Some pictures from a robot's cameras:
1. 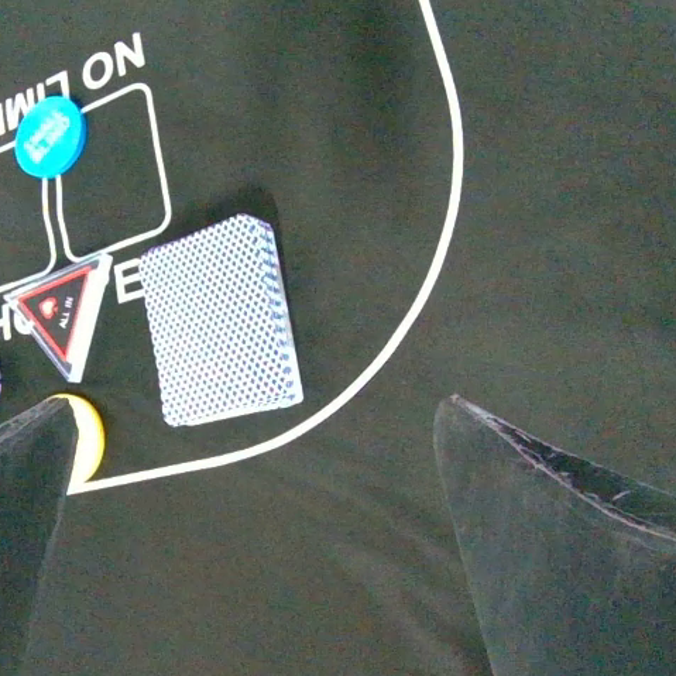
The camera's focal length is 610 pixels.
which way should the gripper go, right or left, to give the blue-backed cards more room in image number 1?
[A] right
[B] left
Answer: A
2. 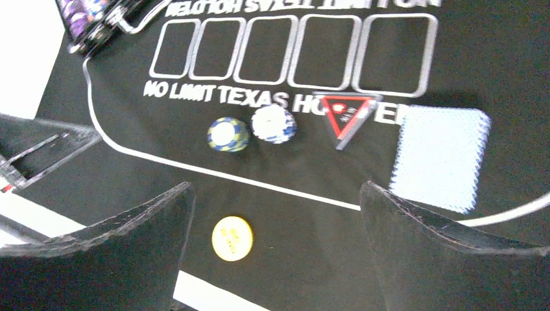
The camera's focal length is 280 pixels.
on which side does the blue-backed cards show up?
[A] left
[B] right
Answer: B
